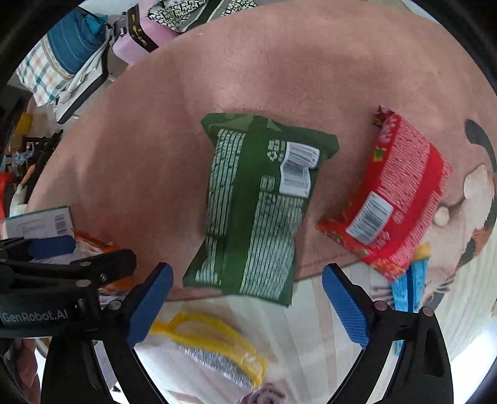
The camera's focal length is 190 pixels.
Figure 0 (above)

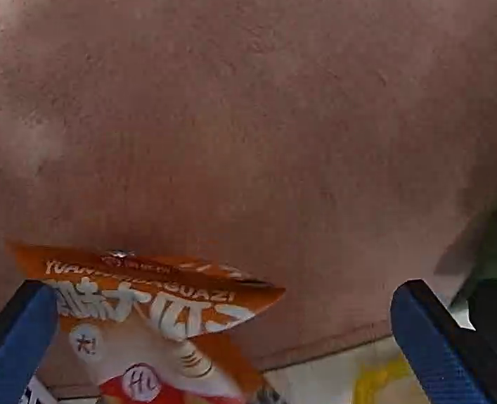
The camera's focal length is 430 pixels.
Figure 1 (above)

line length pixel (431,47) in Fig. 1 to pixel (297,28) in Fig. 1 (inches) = 1.4
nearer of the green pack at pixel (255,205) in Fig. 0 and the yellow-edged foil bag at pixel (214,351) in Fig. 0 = green pack
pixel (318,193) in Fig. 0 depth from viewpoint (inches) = 4.8
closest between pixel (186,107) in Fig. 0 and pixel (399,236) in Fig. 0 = pixel (399,236) in Fig. 0
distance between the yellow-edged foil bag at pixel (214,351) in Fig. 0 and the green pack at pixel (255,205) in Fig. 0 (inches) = 4.9
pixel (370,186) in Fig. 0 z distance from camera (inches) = 3.8
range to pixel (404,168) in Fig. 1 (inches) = 4.4
